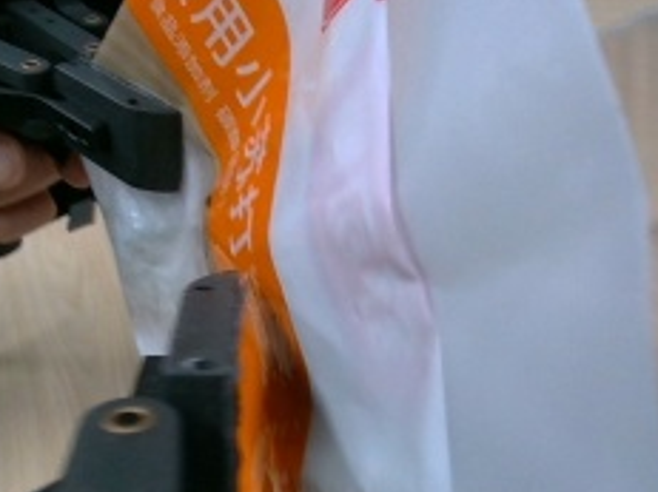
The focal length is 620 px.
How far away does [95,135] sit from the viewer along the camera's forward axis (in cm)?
15.2

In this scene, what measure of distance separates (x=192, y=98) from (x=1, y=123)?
0.206 feet

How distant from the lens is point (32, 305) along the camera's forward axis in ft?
1.235

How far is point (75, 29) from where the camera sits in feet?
0.616

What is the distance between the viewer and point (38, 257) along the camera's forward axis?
43.1cm

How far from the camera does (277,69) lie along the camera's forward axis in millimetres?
97

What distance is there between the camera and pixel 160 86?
0.155 m

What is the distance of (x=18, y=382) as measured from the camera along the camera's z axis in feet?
1.021

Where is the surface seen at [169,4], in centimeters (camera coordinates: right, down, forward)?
(-3.5, -5.3, 13.3)

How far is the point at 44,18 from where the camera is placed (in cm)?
18.9

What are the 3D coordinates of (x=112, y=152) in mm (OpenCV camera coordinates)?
(-56, -24, 156)

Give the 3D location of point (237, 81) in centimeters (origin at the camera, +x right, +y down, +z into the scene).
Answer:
(-1.6, -2.9, 11.0)

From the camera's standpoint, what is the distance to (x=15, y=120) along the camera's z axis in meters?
0.164

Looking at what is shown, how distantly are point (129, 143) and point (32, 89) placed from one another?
0.116 feet

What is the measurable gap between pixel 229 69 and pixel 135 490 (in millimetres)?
78

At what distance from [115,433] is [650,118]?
26.8cm
